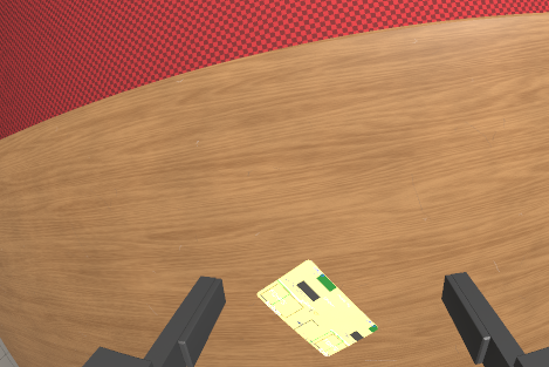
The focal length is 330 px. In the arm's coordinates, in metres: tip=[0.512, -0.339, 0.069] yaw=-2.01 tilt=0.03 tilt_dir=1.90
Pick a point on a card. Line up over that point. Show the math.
Card: at (316, 308)
Where the gripper would land: (335, 191)
Offset right in the image ≈ -0.015 m
Offset up in the image ≈ -0.094 m
Image right, in the arm's axes = (cos(yaw), sin(yaw)) = (cos(-2.01), sin(-2.01)) = (-0.425, -0.905)
Image up, in the arm's axes = (-sin(yaw), cos(yaw)) = (0.905, -0.425)
Move = offset right · image right + offset up · image up = -0.015 · (-0.425, -0.905) + (-0.094) · (0.905, -0.425) = (-0.079, 0.054) m
New position = tip + move = (0.512, -0.339) + (-0.079, 0.054) = (0.433, -0.285) m
Distance to move = √((-0.079)² + 0.054²) = 0.096 m
Lined up before moving (within 0.02 m)? 0.096 ≥ 0.02, so no
